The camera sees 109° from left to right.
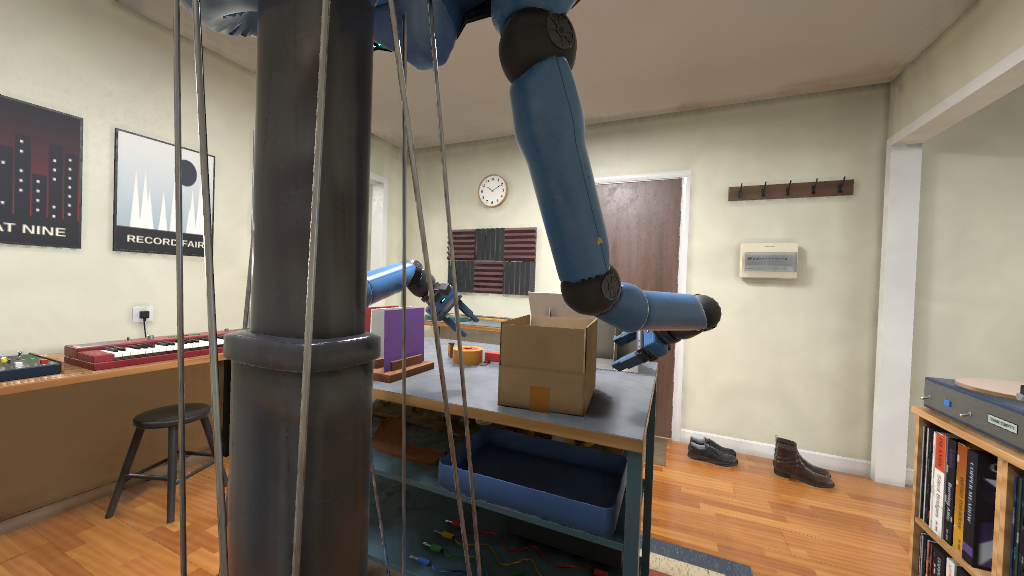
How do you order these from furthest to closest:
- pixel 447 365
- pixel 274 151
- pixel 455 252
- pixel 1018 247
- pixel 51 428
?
pixel 455 252 > pixel 1018 247 > pixel 51 428 > pixel 447 365 > pixel 274 151

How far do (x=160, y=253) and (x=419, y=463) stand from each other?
2065 mm

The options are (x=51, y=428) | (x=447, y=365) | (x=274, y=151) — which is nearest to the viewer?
(x=274, y=151)

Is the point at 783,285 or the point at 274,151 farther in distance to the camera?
the point at 783,285

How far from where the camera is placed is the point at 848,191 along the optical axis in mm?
2373

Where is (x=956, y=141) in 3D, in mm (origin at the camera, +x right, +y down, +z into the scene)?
(2646, -872, 2186)

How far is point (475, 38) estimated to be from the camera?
2.029 metres

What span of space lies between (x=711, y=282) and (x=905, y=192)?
1163 mm

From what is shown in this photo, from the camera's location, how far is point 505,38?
1.678ft

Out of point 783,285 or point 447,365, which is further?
point 783,285

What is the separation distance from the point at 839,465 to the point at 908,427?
0.450 m

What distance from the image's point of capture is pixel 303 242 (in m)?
0.399

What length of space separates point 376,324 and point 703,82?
99.91 inches

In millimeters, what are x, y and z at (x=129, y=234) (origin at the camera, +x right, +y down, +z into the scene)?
(-1987, -278, 1908)

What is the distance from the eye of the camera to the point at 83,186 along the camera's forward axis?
1763 mm

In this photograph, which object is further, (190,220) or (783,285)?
(783,285)

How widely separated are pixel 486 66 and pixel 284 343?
7.838ft

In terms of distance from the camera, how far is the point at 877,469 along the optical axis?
227.3 centimetres

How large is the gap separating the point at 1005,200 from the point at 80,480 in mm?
5148

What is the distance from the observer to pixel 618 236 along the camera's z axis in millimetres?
2969

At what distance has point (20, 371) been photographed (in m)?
1.287

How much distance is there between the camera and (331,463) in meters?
0.399

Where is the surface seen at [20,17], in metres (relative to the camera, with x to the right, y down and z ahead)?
(-2.110, -1.161, 1.577)
